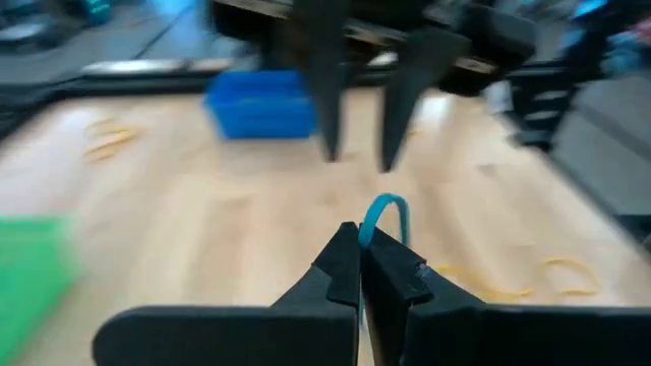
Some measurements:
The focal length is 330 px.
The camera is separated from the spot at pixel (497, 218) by 34.3 cm.
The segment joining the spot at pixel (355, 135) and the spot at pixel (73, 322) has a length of 36.6 cm.
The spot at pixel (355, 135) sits 46.9 cm from the camera.
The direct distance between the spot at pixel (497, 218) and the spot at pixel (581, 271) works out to 8.3 cm.
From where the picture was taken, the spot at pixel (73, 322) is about 25.2 cm away.
